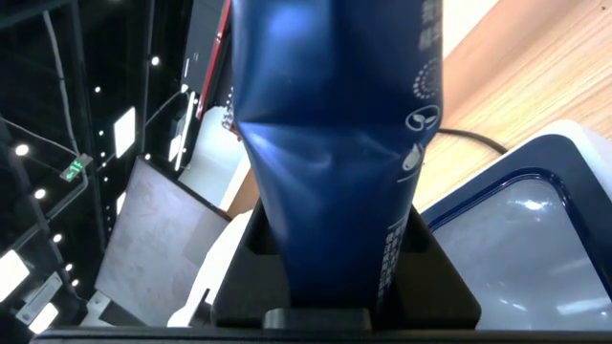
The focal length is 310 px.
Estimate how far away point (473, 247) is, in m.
0.11
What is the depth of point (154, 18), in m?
2.89
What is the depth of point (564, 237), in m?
0.09
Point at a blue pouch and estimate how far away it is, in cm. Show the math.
Pixel: (334, 143)
Edge pixels: (248, 153), (424, 153)
Size in the image = 424 - 248 = 176 px
Real size ~ 3.1 cm
Distance from the camera = focal length * real size / size in the image = 310 * 3.1 / 176 = 5.5 cm
